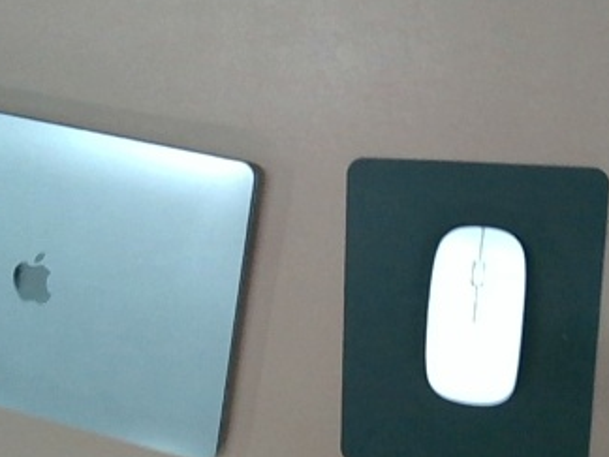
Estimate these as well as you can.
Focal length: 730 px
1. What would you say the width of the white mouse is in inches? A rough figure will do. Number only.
2
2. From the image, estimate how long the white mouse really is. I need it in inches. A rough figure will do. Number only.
4
